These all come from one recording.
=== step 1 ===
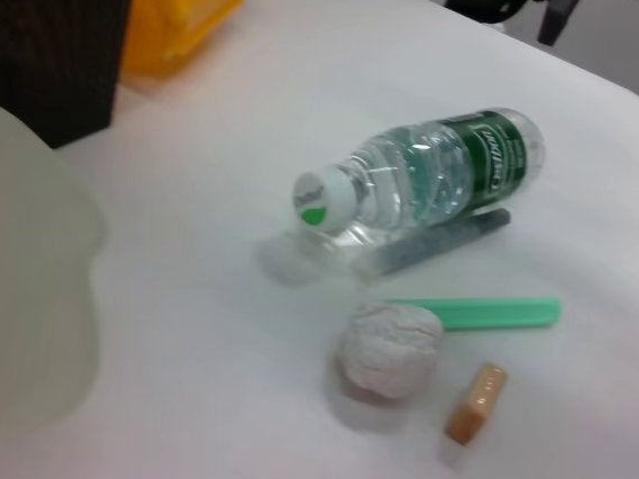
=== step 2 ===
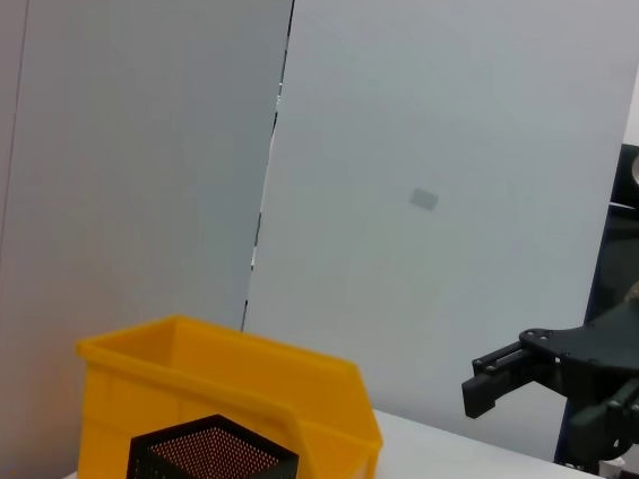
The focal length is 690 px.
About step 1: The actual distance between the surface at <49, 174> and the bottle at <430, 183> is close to 20 cm.
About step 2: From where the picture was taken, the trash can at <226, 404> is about 47 cm away.
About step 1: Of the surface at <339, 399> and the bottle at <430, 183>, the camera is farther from the bottle at <430, 183>.
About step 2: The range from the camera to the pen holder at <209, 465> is 45 cm.
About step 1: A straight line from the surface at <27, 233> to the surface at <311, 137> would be 23 cm long.
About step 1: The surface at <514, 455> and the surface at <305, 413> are 10 cm apart.
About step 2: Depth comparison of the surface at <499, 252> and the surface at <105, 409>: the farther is the surface at <499, 252>.
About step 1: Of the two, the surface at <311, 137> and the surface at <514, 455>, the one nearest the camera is the surface at <514, 455>.
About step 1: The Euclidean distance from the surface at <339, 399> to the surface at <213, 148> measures 18 cm.
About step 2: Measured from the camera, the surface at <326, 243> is 84 cm away.
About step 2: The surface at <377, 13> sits 81 cm from the camera.
